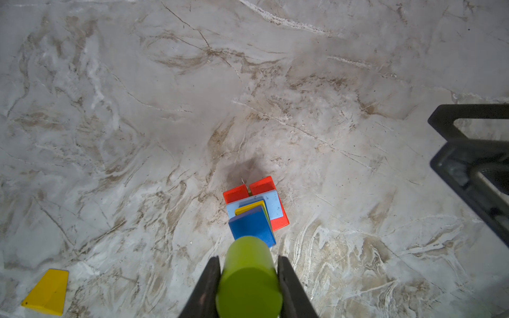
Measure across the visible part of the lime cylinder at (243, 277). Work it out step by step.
Actual size ≈ 2.6 cm
Edge pixels: (221, 277), (277, 277)
Size in pixels = 277 − 221 = 56 px
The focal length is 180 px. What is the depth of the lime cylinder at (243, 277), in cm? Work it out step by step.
Distance = focal length × actual size ÷ size in pixels = 180 × 2.6 ÷ 56 = 8.4 cm
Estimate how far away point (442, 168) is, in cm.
8.5
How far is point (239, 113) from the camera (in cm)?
27.1
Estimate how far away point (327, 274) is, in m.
0.260
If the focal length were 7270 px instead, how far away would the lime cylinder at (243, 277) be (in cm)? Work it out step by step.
Distance = focal length × actual size ÷ size in pixels = 7270 × 2.6 ÷ 56 = 337.5 cm
